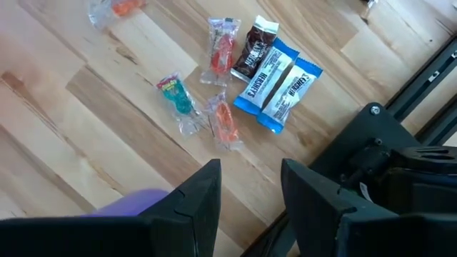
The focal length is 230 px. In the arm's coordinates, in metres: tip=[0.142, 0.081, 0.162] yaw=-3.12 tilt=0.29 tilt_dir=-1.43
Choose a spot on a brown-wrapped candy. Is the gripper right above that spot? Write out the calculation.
Brown-wrapped candy: pixel (260, 38)
Spot straight below the gripper: (246, 132)
Error right in the picture ~ 0.016 m
Error up in the picture ~ 0.111 m
Picture right, in the arm's axes = (cos(yaw), sin(yaw)) = (cos(-3.12), sin(-3.12)) = (-1.000, -0.022)
Picture up, in the arm's axes = (-sin(yaw), cos(yaw)) = (0.022, -1.000)
Move = error right * picture right + error up * picture up = 0.016 * (-1.000, -0.022) + 0.111 * (0.022, -1.000) = (-0.014, -0.111) m
Goal = tip + move = (0.142, 0.081) + (-0.014, -0.111) = (0.128, -0.030) m
Distance to move = sqrt((-0.014)**2 + (-0.111)**2) = 0.112 m
Lined up (within 0.02 m)? 0.112 >= 0.02, so no
